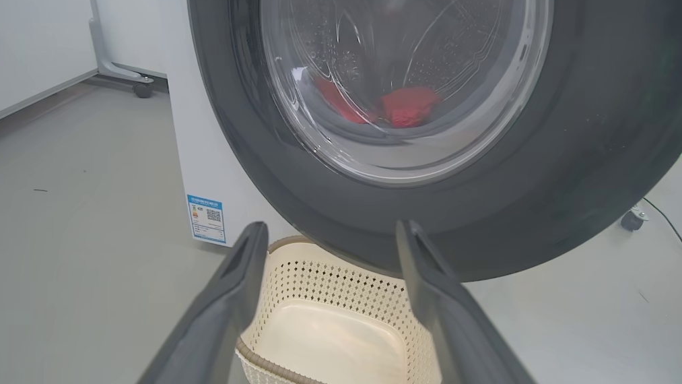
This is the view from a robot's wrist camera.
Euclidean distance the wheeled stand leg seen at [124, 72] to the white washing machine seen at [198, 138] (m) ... 0.728
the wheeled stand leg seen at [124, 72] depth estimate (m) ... 0.932
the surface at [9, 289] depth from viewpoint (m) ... 0.495
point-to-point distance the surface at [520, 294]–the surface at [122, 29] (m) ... 1.159
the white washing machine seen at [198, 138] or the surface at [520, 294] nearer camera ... white washing machine seen at [198, 138]
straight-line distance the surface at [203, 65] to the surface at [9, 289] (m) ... 0.510
